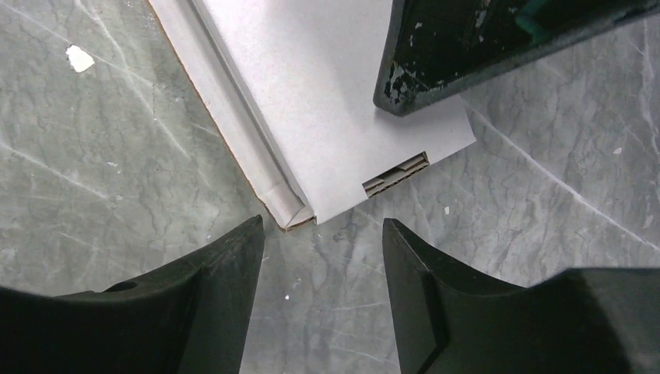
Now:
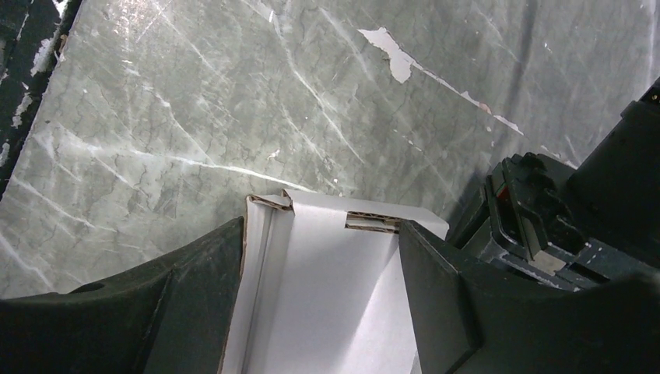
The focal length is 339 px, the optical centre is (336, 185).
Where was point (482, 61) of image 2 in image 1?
out of view
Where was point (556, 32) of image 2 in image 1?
out of view
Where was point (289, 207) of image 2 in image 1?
moved
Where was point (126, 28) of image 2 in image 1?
out of view
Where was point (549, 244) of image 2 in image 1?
moved
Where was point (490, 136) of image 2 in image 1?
out of view
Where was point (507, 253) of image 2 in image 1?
moved
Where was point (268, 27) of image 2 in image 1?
out of view
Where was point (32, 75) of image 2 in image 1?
out of view
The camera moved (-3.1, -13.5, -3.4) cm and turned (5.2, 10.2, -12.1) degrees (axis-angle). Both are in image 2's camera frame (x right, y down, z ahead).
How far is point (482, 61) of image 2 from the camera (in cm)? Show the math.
In image 1: out of view, so can't triangulate
Depth by eye ≈ 18.2 cm
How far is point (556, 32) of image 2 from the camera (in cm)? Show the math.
In image 1: out of view, so can't triangulate
Depth by eye ≈ 19.3 cm
